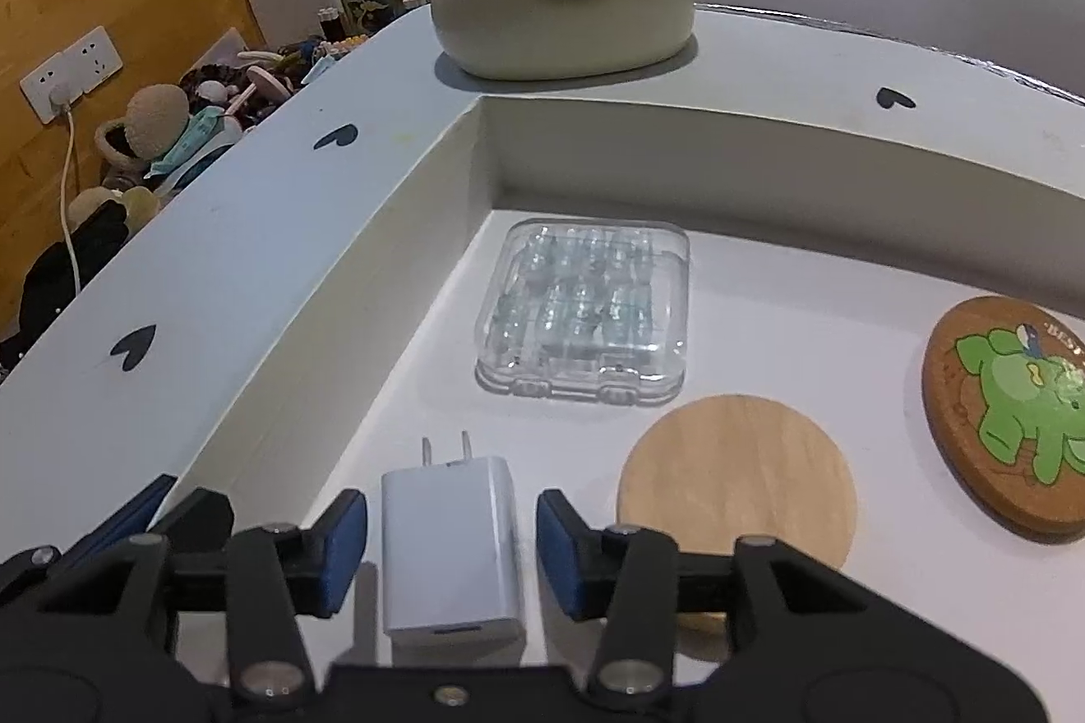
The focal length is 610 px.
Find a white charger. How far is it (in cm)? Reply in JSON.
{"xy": [450, 562], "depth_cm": 14.8}
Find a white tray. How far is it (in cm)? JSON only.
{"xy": [362, 307], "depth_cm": 21.0}
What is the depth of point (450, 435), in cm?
20.4
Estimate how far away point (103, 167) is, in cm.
83.7
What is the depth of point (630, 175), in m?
0.245
